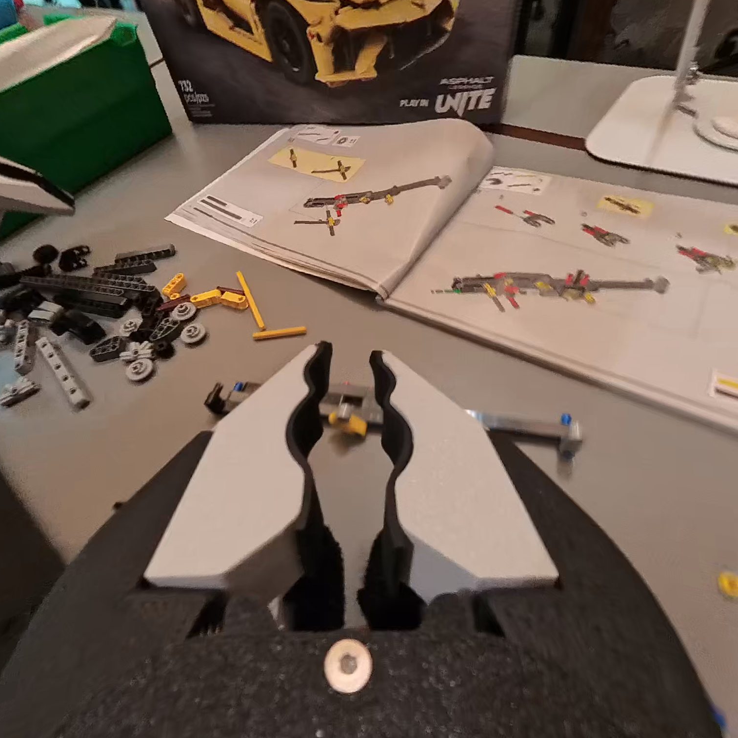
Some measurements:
### Looking at this photo, what's the depth of point column 131, row 574? [m] Number only.
0.060

### What distance separates point column 301, row 674 from the camera? [m] Number only.
0.046

### Order point column 363, row 479 and point column 155, row 715 by distance to the camera: which is closest?
point column 155, row 715

### Give me the range from the camera to point column 134, row 122. [m] Number only.
0.469

### If I'm looking through this camera, how far away is point column 214, row 293? [m] Number only.
0.313

